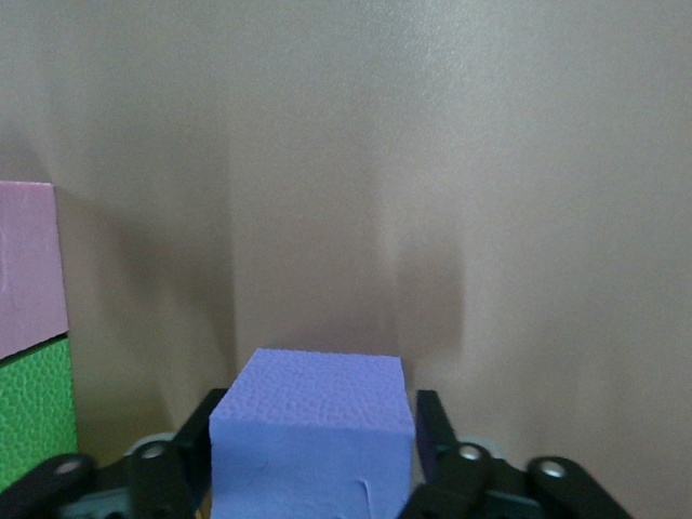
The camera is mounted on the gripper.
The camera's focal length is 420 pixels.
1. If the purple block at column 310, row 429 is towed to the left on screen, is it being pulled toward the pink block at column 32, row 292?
yes
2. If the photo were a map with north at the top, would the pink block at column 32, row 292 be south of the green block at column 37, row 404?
no
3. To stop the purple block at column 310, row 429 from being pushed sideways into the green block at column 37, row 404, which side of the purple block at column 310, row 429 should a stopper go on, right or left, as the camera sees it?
left
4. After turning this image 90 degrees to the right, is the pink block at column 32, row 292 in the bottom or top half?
top
